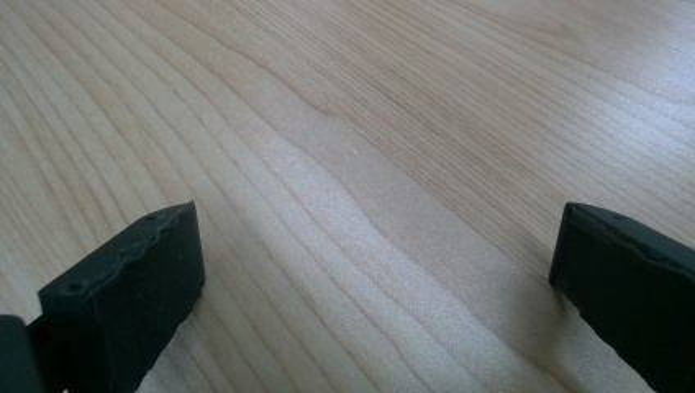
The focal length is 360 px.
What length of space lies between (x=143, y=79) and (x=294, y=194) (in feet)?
0.241

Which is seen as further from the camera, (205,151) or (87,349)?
(205,151)

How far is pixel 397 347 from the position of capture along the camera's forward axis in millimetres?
88

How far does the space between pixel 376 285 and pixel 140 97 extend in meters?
0.103

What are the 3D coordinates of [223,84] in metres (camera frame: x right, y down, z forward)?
(-0.043, -0.040, 0.126)

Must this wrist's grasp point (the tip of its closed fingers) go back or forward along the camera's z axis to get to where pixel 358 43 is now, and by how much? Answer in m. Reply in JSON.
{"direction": "forward", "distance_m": 0.023}

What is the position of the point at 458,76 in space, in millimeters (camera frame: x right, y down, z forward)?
(40, -43, 127)

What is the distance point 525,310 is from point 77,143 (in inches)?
5.64

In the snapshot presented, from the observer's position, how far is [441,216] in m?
0.103

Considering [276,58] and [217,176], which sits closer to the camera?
[217,176]

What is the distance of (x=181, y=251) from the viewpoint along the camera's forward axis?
7.5 cm

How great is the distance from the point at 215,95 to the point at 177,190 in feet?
0.123

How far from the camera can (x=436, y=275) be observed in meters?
0.095

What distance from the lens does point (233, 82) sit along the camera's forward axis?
126 mm

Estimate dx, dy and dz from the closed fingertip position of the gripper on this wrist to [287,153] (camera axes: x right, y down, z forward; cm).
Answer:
(-2.7, -2.0, 0.1)

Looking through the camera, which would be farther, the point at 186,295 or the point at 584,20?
the point at 584,20

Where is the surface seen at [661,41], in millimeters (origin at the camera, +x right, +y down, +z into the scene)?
(120, -59, 135)

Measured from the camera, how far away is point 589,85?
12.5cm

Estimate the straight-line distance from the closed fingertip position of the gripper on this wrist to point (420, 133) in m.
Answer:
0.031

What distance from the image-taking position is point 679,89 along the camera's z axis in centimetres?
12.5

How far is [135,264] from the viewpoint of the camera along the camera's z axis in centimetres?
6.1

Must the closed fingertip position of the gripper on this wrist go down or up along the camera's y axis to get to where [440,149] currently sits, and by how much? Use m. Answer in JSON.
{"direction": "up", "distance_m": 0.021}

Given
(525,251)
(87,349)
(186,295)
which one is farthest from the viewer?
(525,251)

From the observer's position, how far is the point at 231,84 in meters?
0.126

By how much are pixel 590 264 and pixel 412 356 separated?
45 millimetres

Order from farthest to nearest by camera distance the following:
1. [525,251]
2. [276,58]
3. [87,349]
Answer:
[276,58]
[525,251]
[87,349]
